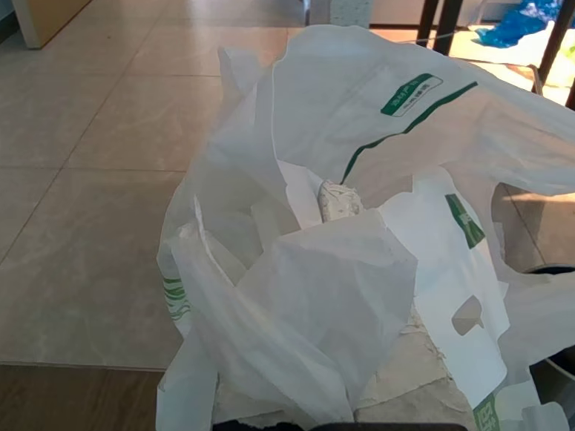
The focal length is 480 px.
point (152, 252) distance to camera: 1.08 meters.
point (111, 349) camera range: 0.88 meters.
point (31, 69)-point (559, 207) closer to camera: Point (559, 207).
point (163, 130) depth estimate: 1.49 meters.
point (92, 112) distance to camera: 1.56 meters.
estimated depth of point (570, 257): 1.12 meters.
